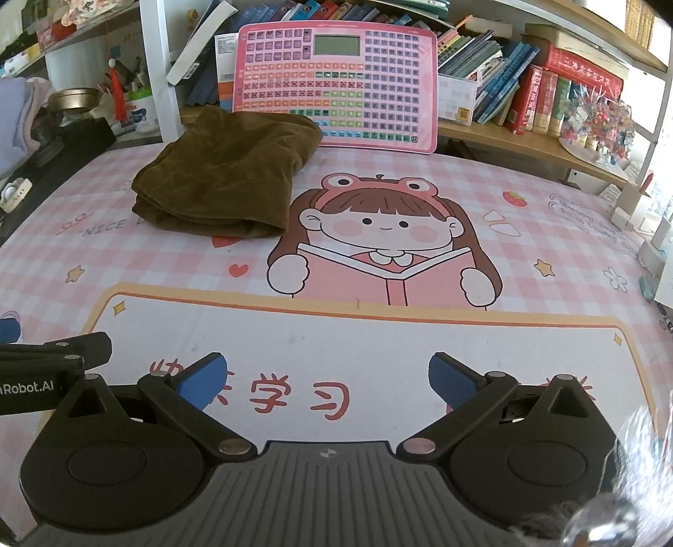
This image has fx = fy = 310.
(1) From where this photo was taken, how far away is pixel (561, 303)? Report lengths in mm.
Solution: approximately 233 mm
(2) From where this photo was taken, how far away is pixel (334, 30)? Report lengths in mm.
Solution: approximately 369 mm
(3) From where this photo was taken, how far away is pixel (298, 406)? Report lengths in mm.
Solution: approximately 178 mm
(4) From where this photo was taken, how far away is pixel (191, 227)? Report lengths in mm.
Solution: approximately 292 mm
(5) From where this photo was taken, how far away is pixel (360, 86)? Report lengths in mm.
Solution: approximately 402 mm
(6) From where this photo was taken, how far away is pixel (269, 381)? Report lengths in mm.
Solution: approximately 190 mm
